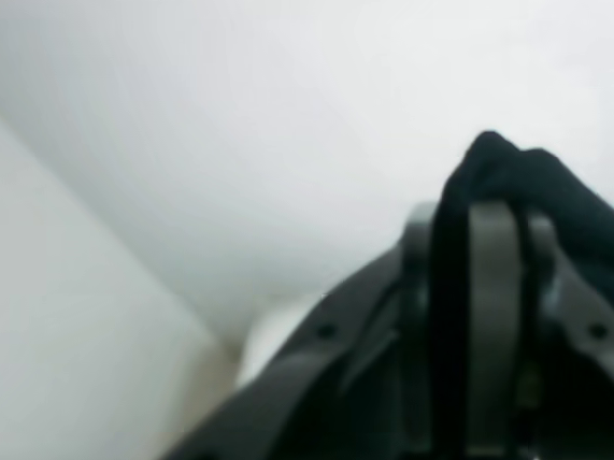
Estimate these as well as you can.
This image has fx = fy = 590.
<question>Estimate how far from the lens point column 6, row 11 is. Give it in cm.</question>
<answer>62.4 centimeters from the camera.</answer>
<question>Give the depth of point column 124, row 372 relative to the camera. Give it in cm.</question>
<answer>Its depth is about 74.2 centimeters.</answer>
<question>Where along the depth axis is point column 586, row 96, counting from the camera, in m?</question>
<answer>Roughly 0.488 meters.</answer>
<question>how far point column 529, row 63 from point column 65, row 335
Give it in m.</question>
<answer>Just about 0.555 meters.</answer>
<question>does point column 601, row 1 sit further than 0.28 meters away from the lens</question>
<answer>yes</answer>
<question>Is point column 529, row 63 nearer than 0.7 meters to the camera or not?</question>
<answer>yes</answer>
